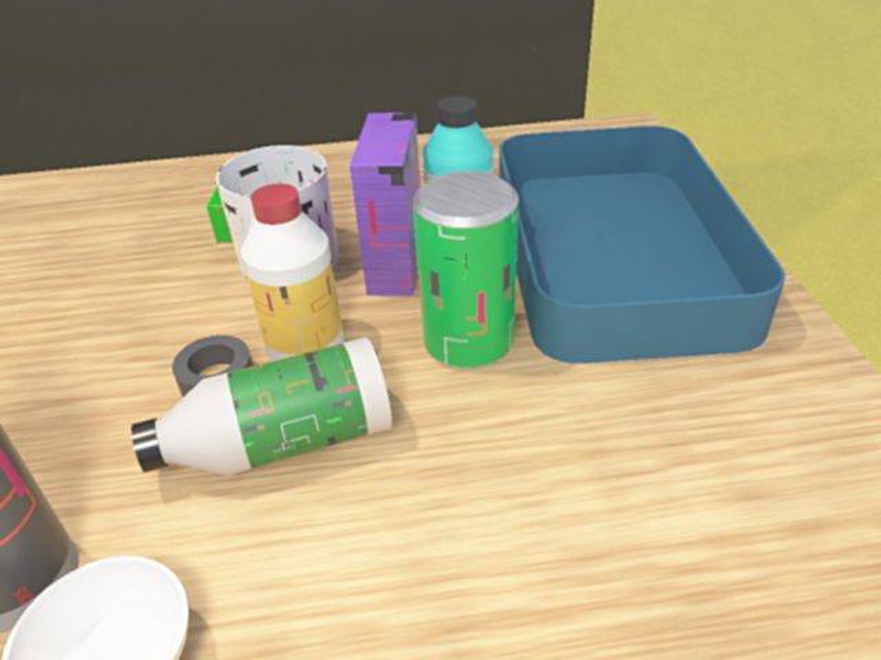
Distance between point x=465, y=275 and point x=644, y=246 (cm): 22.4
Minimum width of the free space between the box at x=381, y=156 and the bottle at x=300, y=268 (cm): 4.0
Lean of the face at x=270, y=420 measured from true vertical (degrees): 35
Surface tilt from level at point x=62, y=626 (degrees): 56
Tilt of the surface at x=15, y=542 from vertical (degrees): 0
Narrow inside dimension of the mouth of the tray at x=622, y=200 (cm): 16.6
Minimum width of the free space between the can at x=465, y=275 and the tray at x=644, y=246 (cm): 1.3
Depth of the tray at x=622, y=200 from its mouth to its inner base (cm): 4.7
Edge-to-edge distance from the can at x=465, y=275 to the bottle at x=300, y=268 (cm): 5.8
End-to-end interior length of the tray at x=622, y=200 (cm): 25.9
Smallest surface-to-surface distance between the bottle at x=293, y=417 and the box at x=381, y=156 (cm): 10.2
